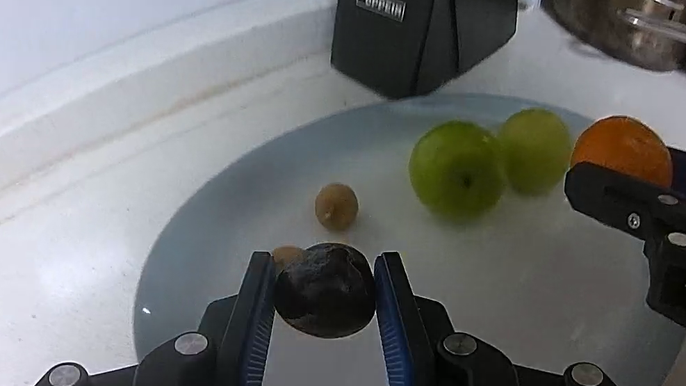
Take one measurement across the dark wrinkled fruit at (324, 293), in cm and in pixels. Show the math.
True size ≈ 2.6 cm
Endpoints: (324, 243), (324, 339)
Apparent size = 339 - 243 = 96 px
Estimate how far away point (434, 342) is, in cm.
7.6
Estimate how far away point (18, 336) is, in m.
0.171
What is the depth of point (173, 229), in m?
0.198
